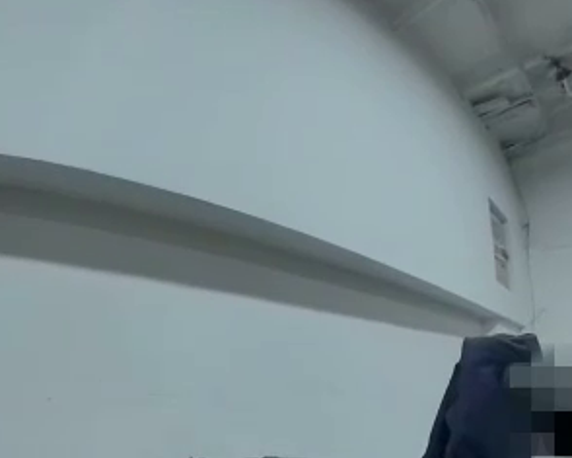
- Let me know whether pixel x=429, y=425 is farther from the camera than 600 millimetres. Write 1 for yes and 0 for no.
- 1
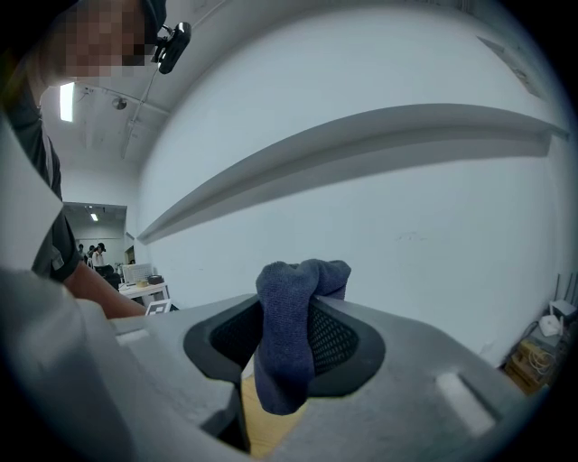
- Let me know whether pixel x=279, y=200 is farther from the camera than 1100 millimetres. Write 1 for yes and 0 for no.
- 0
